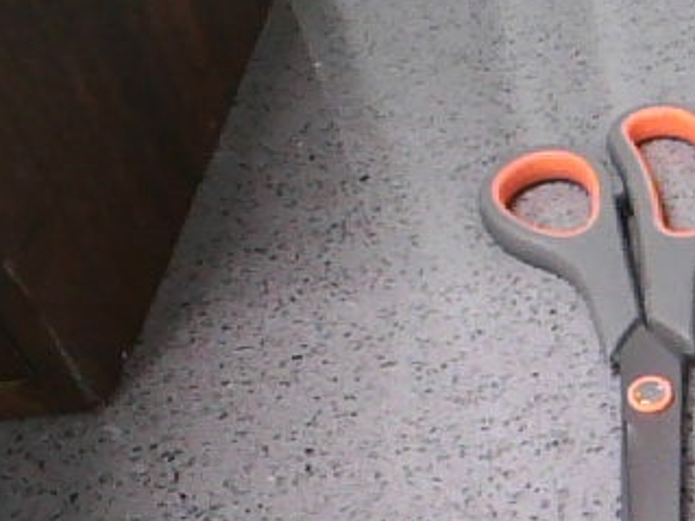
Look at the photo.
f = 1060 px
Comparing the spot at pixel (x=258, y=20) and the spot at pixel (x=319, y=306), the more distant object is the spot at pixel (x=258, y=20).
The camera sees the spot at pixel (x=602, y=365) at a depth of 10.6 inches.
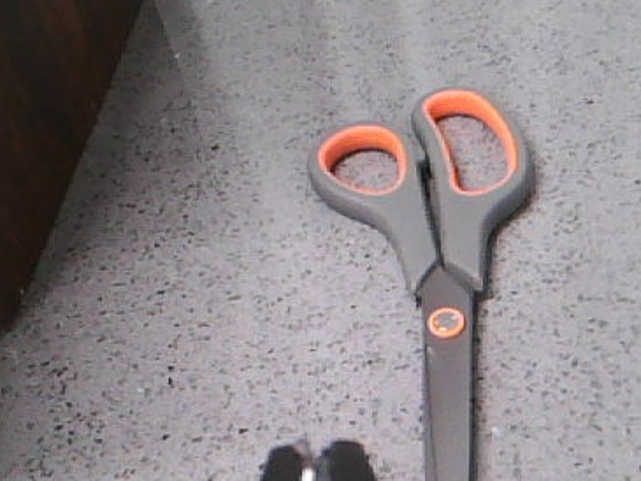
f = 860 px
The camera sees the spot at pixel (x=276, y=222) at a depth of 12.4 inches.
